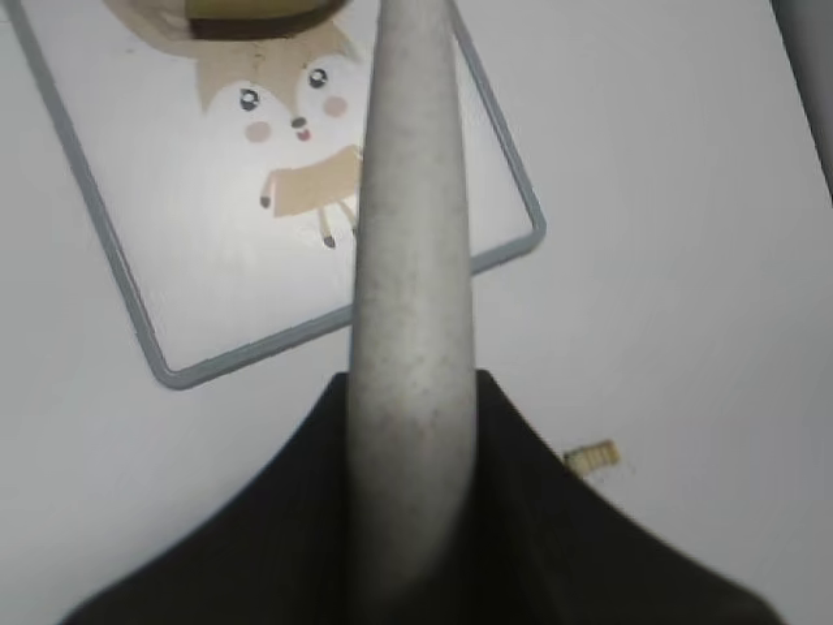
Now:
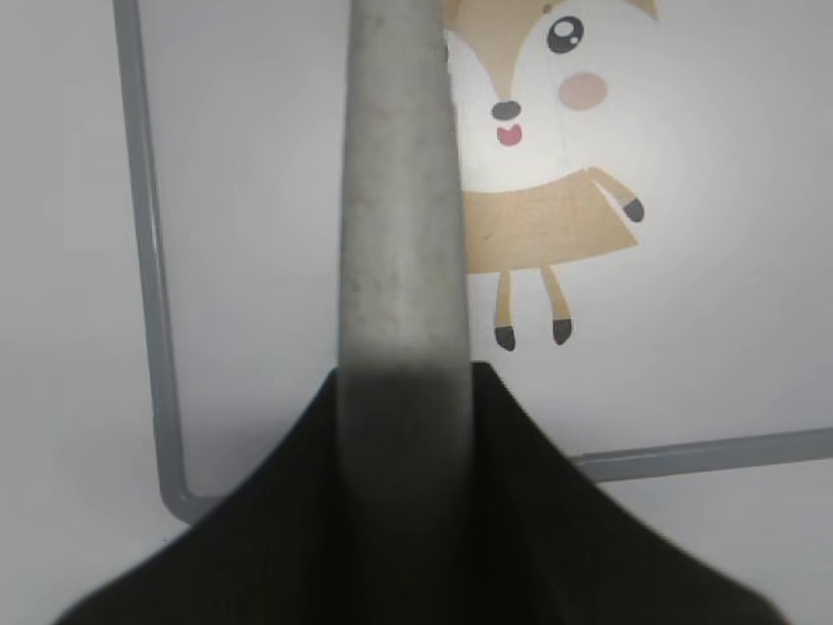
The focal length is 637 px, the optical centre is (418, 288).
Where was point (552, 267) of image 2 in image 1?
[343, 200]
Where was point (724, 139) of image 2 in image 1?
hidden
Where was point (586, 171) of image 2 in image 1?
[349, 146]
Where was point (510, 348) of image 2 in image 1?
[333, 246]
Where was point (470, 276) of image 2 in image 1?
[302, 213]
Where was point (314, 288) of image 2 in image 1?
[214, 240]
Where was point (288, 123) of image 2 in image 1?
[174, 150]
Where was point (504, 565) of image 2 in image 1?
on the gripper
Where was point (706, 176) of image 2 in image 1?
hidden
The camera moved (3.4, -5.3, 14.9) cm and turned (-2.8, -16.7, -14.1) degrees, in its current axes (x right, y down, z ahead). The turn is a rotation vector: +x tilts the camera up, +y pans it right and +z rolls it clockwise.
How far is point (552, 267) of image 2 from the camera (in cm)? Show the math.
Match in image 1: (343, 200)
Lens distortion: small
Without the rotation = (343, 200) rotated by (2.8, 16.7, 14.1) degrees = (557, 174)
Disparity in y = 174 − 267 = -93 px
Pixels from centre = 174 − 288 = -114 px
Depth = (focal length × move down − pixels from centre × move ahead) ÷ disparity = (637 × (-5.3) − (-114) × 14.9) ÷ (-93) = (-3376.1 − (-1698.6)) ÷ (-93) = -1677.5 ÷ (-93) = 18.0 cm
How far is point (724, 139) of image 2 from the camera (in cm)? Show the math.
Match in image 1: hidden, so can't triangulate
Depth ≈ 17.2 cm
